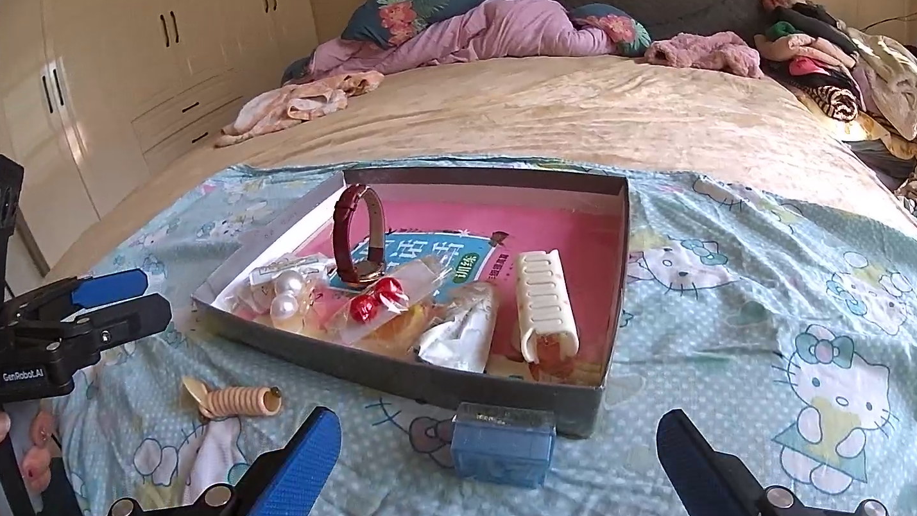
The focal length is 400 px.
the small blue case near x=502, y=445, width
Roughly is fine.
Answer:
Width-wise, the small blue case near x=502, y=445 comes in at 42 mm.
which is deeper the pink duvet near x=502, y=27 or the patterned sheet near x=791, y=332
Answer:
From the camera's viewpoint, the farther of the pink duvet near x=502, y=27 and the patterned sheet near x=791, y=332 is the pink duvet.
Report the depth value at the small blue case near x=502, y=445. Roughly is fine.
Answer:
The range from the camera to the small blue case near x=502, y=445 is 156 mm.
